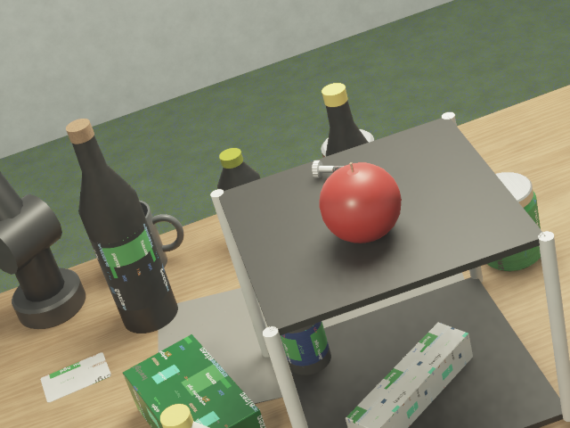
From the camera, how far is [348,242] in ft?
3.85

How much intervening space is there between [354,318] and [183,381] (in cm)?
23.8

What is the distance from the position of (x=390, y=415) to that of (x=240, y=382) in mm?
236

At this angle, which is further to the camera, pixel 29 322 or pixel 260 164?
pixel 260 164

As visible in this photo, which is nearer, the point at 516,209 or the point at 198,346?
the point at 516,209

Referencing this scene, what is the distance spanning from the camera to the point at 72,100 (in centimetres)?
388.4

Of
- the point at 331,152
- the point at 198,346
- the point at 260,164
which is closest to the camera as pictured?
the point at 198,346

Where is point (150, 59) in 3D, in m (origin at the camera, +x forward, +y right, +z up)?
(3.888, -0.452, 0.517)

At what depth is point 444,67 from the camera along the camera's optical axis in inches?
146.46

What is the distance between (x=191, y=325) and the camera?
59.83 inches

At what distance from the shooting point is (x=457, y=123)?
3.43 m

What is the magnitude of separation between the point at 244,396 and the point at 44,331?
0.41m

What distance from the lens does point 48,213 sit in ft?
5.07

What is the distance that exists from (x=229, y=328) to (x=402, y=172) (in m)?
0.37

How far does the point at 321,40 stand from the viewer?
403.2cm

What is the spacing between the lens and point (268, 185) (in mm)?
1293

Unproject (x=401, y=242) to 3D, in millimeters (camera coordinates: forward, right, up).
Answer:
(1152, 115, -28)
